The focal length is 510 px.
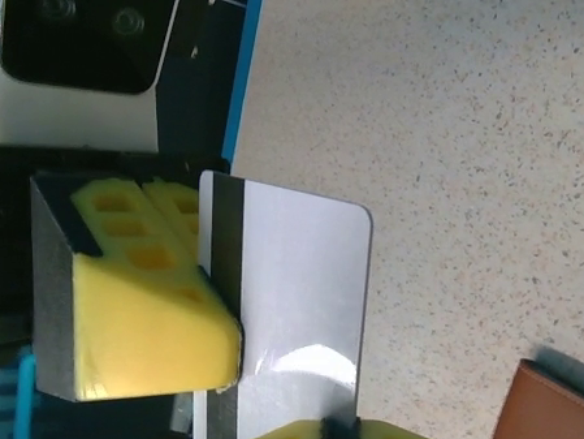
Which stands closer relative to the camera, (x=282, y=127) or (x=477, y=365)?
(x=477, y=365)

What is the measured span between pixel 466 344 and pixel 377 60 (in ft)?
0.893

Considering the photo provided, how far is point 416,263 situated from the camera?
40.7 centimetres

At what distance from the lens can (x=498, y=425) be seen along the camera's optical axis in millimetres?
303

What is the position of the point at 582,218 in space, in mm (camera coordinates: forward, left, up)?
(289, -172, 1)

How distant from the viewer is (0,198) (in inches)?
5.74

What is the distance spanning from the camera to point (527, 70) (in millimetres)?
334

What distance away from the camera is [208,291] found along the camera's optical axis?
0.113 m

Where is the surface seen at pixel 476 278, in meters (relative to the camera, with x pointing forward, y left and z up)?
(0.352, -0.132, -0.042)

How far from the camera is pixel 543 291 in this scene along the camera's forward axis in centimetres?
30.5

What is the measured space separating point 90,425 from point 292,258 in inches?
34.29

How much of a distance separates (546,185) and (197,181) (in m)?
0.244

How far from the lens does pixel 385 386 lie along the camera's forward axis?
0.422m

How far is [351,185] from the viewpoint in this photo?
496 millimetres

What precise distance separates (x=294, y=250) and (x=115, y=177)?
72mm

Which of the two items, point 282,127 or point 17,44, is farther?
point 282,127

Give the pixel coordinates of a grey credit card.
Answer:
[298, 289]

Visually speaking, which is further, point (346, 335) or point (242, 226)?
point (242, 226)
